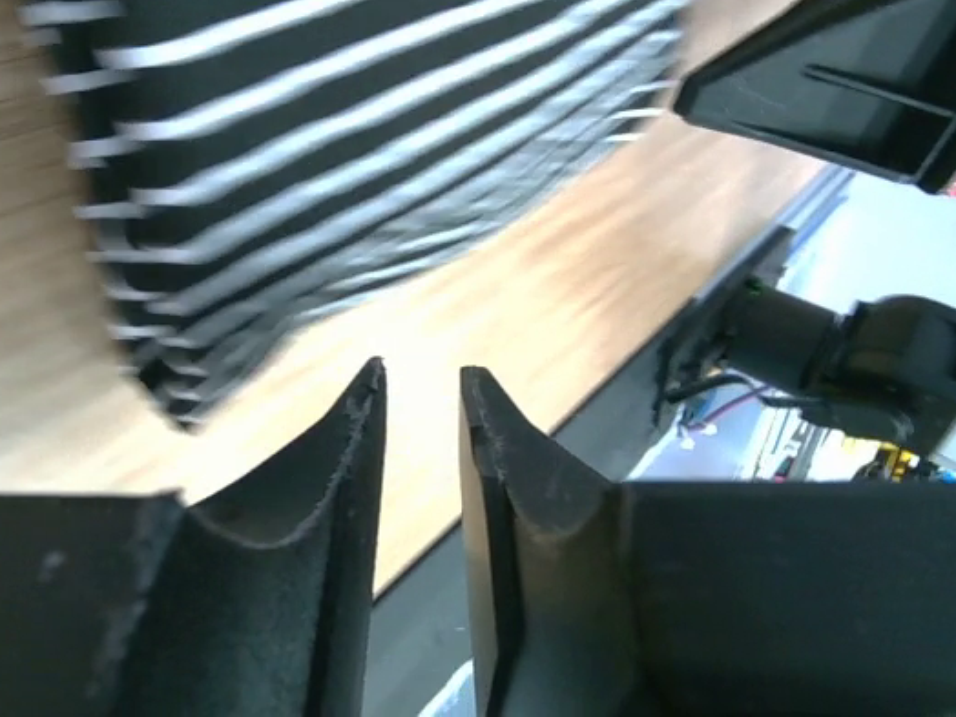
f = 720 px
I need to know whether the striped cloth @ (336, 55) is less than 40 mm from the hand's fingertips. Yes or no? No
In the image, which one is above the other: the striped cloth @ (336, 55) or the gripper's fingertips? The striped cloth @ (336, 55)
